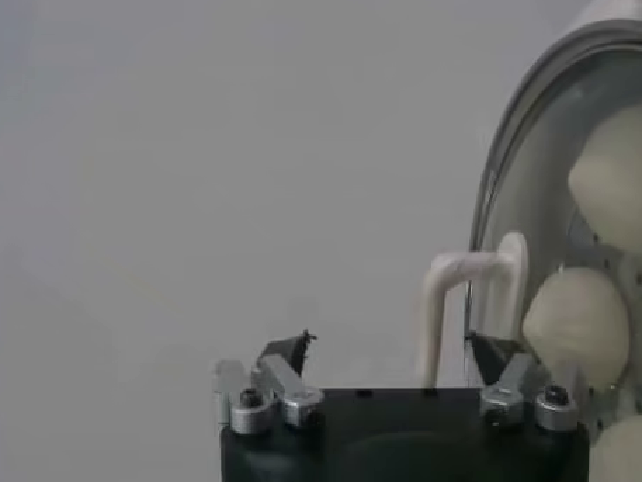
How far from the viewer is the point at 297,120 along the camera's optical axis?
527mm

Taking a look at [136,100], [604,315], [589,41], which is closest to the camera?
[589,41]

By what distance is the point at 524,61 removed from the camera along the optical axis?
1.706 feet

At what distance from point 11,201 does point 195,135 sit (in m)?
0.205

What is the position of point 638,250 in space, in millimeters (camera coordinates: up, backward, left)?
(-5, -237, -174)

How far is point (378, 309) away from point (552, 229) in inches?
10.55

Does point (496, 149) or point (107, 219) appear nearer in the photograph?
point (496, 149)

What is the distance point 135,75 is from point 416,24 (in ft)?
1.050

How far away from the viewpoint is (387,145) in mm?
527

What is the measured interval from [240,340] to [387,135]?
287mm

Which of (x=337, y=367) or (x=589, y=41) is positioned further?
(x=337, y=367)

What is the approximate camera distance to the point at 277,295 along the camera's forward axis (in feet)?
1.757

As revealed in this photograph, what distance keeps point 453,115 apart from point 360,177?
0.130 m

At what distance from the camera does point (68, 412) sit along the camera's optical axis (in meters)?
0.535

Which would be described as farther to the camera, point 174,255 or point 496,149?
point 174,255

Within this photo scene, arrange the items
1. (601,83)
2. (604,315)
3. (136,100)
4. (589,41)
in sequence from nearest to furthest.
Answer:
(589,41) < (601,83) < (604,315) < (136,100)

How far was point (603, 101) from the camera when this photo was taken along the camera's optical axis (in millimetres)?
227

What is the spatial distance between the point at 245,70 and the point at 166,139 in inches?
4.57

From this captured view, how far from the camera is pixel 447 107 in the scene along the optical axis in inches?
20.63

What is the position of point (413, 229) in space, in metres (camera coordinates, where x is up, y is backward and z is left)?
(0.013, -0.530, -0.108)

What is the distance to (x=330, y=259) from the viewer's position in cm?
53.3

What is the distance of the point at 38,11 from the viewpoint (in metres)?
0.519

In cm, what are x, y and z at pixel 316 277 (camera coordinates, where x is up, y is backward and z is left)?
(-4.2, -53.4, 0.4)
